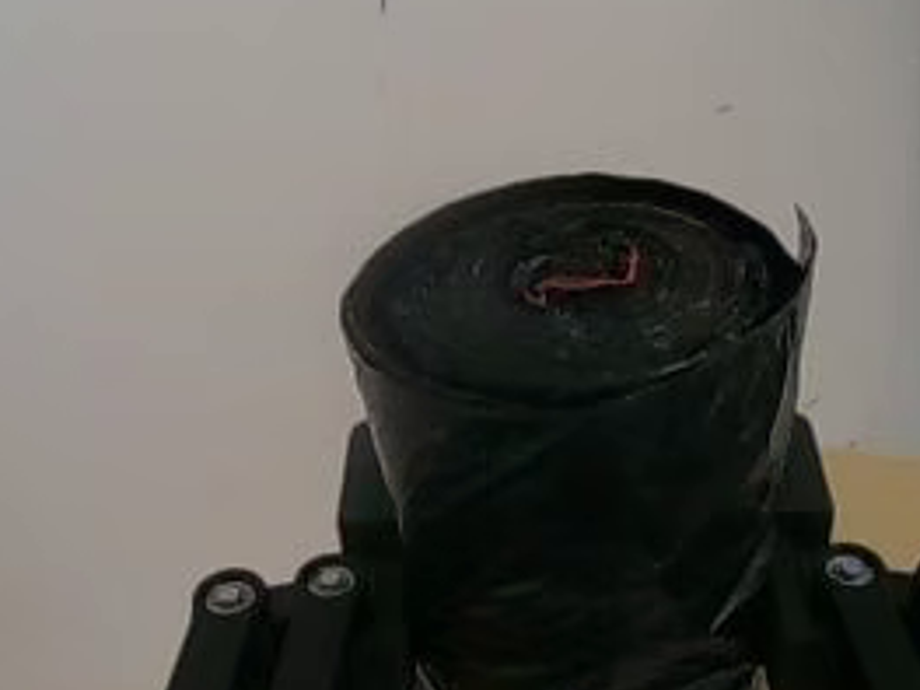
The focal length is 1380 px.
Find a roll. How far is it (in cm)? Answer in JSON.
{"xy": [571, 369], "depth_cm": 14.4}
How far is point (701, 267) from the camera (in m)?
0.15
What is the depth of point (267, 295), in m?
0.43
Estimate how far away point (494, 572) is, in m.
0.15
